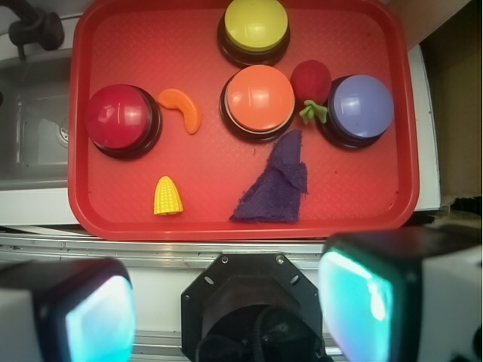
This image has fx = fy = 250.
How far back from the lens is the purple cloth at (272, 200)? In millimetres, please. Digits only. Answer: 277
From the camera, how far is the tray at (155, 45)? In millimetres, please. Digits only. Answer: 294
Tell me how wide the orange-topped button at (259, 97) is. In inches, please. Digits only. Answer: 2.8
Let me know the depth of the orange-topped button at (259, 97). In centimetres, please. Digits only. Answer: 26.0
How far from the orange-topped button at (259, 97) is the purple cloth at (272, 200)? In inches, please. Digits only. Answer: 4.4
